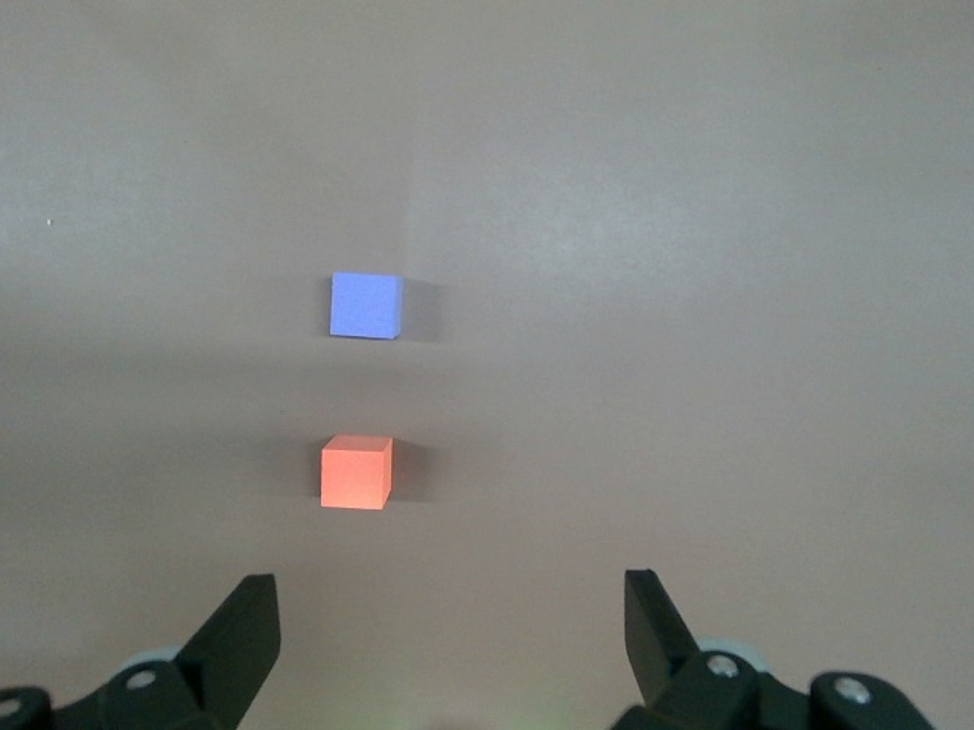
Judging by eye, the orange block at (356, 463) is 59 centimeters from the camera.
Depth aside, aligning with the blue block at (367, 300) needs a move of 10 centimeters to the left and 8 centimeters up.
To be in line with the orange block at (356, 463), the fingertips should slide 12 centimeters to the left.
